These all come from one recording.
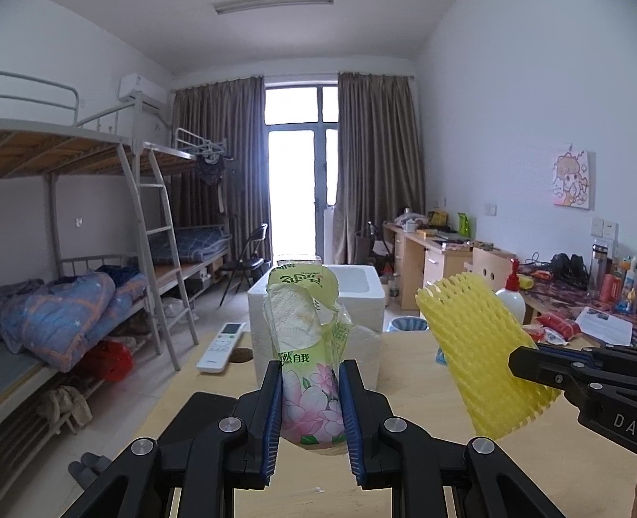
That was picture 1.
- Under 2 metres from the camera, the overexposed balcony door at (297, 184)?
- No.
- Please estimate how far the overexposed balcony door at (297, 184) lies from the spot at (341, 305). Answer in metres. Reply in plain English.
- Around 3.84 metres, point to point.
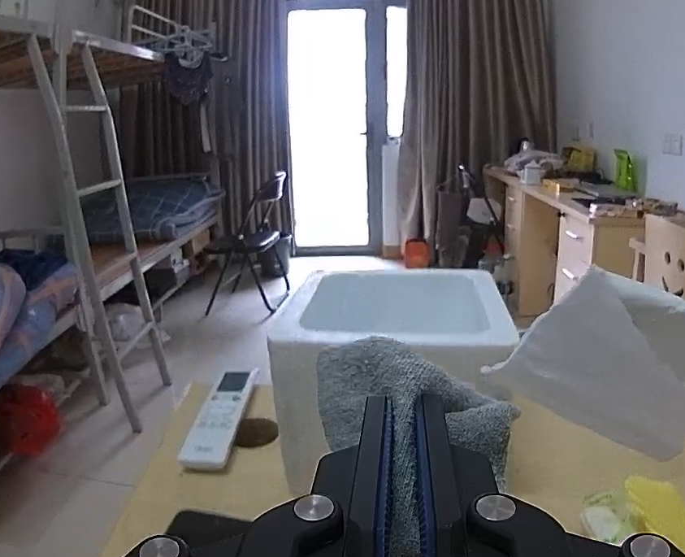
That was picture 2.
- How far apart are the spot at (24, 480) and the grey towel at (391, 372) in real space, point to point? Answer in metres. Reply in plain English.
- Estimated: 1.83 metres.
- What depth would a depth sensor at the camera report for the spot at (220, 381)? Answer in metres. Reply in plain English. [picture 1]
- Approximately 0.43 metres.
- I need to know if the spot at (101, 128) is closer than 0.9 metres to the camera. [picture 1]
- No.
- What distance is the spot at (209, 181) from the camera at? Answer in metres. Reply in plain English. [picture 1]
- I'd say 2.76 metres.
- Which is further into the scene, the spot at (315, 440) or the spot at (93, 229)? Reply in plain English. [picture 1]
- The spot at (93, 229) lies farther out.
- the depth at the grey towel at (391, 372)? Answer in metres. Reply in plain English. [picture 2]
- 0.13 metres, roughly.
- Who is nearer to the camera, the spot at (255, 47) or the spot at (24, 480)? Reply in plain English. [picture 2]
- the spot at (24, 480)
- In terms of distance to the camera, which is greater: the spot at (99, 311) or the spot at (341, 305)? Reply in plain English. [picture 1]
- The spot at (99, 311) is the more distant one.
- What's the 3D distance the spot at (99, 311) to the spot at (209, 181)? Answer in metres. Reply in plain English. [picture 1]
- About 1.96 metres, straight-line.
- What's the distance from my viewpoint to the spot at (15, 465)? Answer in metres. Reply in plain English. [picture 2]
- Close to 1.46 metres.
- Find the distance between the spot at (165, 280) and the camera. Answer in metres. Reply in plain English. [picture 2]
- It's about 3.00 metres away.
